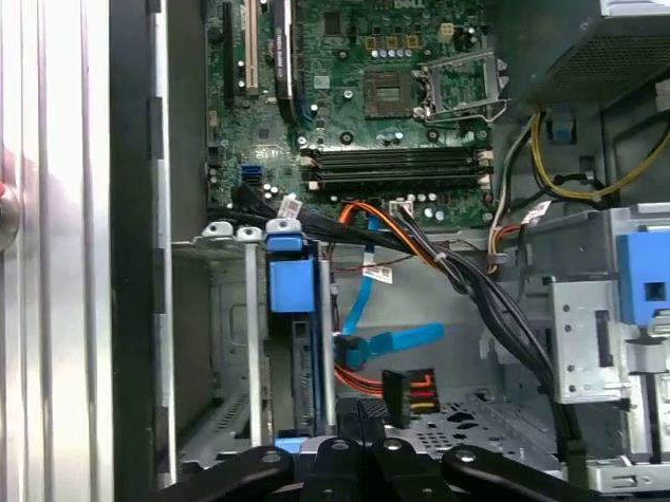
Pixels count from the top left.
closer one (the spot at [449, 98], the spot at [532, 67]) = spot at [532, 67]
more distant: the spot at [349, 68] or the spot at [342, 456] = spot at [349, 68]
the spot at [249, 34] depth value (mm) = 355
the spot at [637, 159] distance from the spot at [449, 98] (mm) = 158
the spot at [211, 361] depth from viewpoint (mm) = 357
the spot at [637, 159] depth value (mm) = 338
